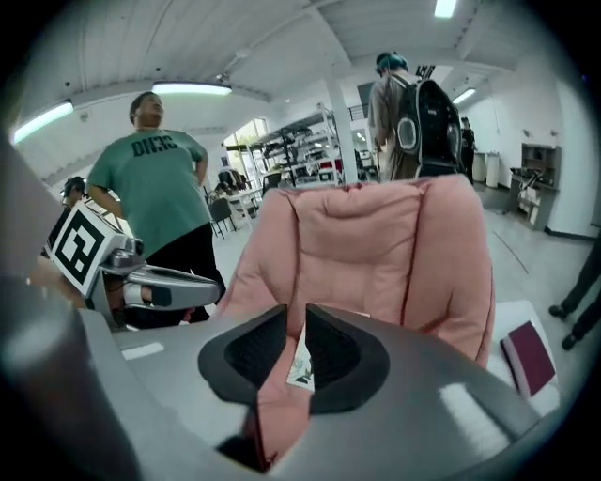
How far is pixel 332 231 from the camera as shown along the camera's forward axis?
390 mm

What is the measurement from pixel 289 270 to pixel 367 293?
0.243 metres

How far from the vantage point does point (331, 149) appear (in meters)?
2.002

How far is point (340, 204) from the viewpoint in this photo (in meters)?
0.370

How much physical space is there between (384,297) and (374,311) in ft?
0.161

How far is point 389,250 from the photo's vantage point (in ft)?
1.066

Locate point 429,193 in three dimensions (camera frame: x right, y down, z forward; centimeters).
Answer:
(31.3, -10.5, 26.5)

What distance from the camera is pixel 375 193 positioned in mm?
326

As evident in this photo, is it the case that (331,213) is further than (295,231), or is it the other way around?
(295,231)

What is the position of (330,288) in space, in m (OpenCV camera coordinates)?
(0.092, 0.157, 0.414)

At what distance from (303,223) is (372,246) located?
8.34 inches

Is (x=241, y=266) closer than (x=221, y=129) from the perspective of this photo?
Yes

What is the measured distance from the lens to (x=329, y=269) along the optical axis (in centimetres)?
41.8

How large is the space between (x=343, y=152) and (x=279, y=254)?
2573 millimetres

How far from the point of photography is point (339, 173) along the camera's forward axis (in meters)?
2.459

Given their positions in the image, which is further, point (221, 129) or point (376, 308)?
point (221, 129)

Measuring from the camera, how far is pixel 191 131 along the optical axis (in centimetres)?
253.9

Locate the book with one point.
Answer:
(302, 363)
